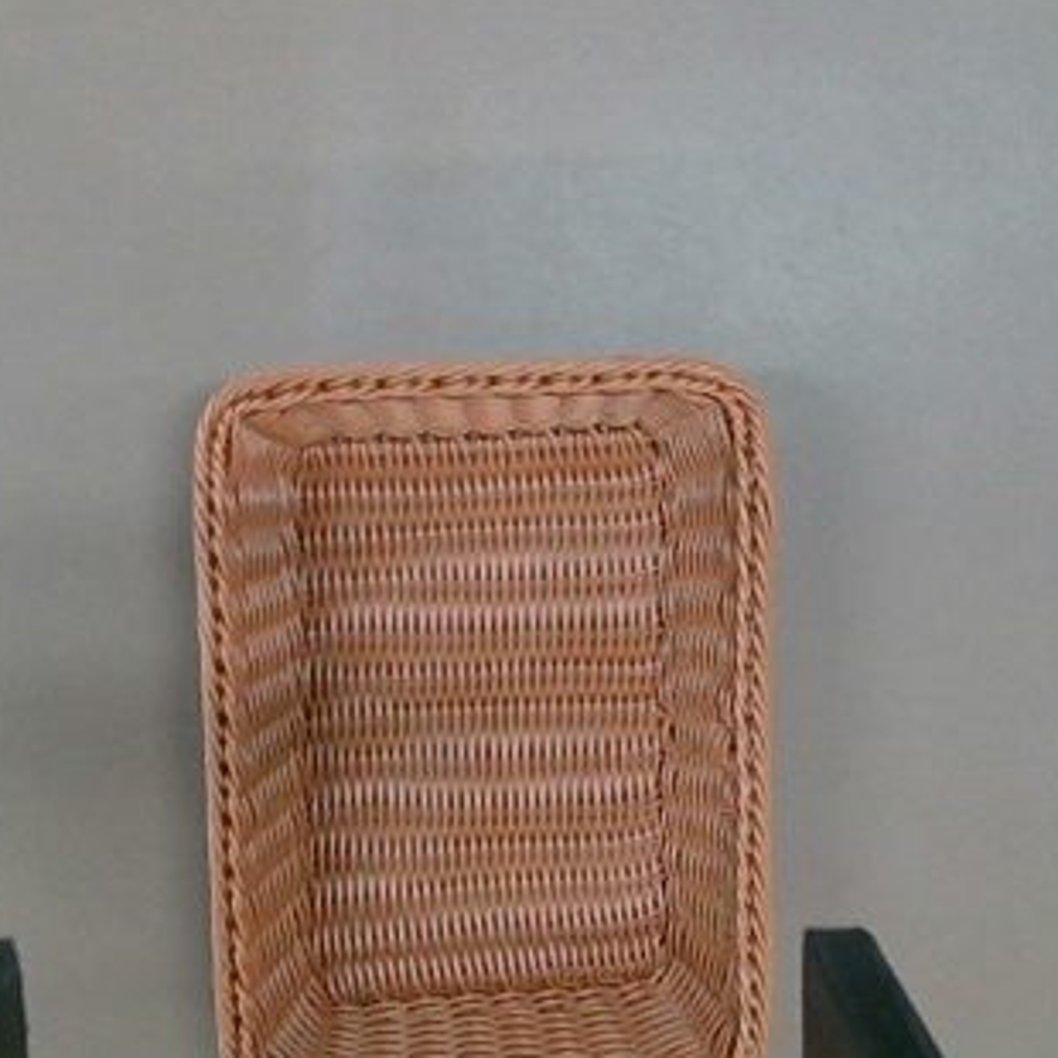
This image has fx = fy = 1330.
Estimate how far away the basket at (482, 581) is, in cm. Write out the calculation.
True size ~ 24.0 cm
Edges: (209, 753), (765, 737)
Size in the image = sqrt((765 - 209)**2 + (753 - 737)**2) = 556 px
Depth = focal length * true size / size in the image = 1330 * 24.0 / 556 = 57.4 cm
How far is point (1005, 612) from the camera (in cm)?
63.1
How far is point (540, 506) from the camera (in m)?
0.618
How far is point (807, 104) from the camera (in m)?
0.608
